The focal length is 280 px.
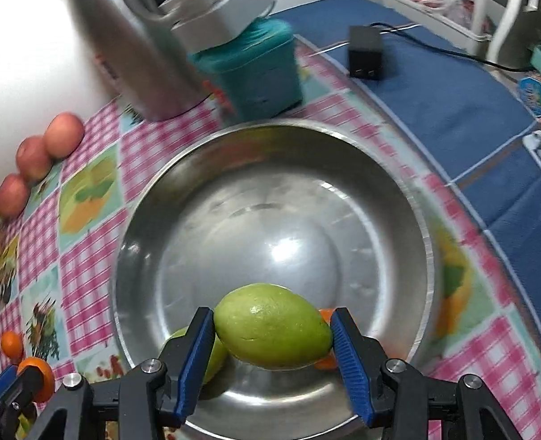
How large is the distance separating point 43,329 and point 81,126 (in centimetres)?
30.5

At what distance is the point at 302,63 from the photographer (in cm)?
28.9

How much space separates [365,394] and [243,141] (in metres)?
0.198

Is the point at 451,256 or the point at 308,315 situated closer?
the point at 308,315

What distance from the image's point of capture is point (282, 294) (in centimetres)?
11.2

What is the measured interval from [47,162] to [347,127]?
458 millimetres

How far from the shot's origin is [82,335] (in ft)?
0.690

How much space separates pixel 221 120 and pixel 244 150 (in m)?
0.078

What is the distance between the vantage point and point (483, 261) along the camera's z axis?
0.514 feet

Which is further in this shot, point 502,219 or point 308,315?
point 502,219

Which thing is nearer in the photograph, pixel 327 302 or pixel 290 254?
pixel 327 302

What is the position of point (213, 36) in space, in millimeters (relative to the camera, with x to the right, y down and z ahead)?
(-42, -138, 169)

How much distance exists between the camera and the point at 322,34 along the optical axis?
0.313m

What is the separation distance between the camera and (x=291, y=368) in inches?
4.16

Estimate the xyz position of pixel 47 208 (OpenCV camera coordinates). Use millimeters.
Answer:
(-327, -26, 306)

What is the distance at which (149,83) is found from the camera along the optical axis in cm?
25.5

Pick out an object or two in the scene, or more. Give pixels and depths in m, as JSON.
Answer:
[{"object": "steel bowl", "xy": [271, 160], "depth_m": 0.222}, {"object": "black adapter", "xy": [365, 52], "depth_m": 0.226}, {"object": "green fruit", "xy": [273, 332], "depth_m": 0.101}]

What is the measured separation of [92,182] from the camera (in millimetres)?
291
